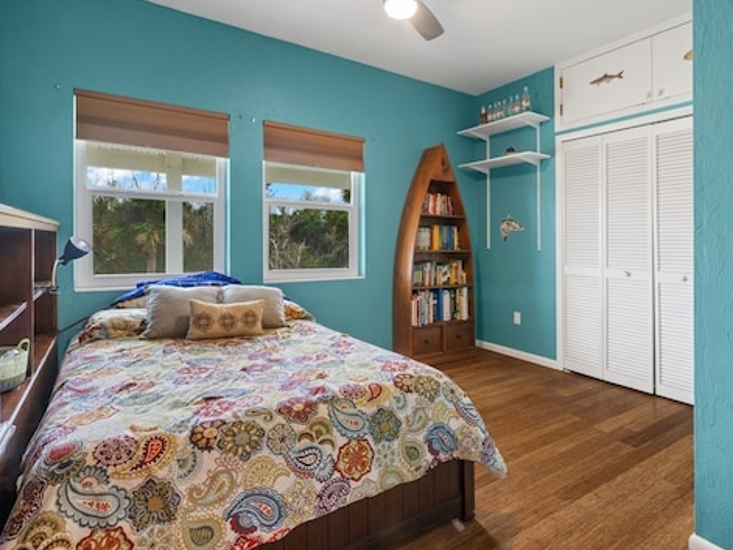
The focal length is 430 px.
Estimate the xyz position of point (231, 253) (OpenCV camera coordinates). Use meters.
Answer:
(-1.00, -0.17, 3.30)

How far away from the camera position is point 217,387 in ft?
5.51

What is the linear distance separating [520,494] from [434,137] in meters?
3.29

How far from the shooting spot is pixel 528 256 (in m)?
4.02

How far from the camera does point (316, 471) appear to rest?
1450 millimetres

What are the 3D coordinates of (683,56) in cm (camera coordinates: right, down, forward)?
(225, -155, 276)

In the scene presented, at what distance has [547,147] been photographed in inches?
148

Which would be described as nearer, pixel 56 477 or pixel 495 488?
pixel 56 477

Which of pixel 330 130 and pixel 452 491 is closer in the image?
pixel 452 491

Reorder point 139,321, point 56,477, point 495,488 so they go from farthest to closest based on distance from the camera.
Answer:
point 139,321, point 495,488, point 56,477

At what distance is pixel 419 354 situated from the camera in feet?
13.2

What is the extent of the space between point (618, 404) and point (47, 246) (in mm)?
3845

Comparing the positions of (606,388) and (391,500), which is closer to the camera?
(391,500)

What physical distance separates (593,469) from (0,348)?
2.75 meters

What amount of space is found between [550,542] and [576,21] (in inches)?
127

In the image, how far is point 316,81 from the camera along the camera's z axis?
355 centimetres

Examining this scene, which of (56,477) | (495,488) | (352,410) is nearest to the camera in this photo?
(56,477)

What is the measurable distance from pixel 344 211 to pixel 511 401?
82.9 inches

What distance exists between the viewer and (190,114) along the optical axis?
3.10 meters

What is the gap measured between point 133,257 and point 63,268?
39 cm

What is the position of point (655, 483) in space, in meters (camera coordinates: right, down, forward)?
(1.42, 1.01, 2.02)

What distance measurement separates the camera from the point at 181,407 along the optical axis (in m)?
1.50

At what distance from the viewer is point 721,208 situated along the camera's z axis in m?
1.43
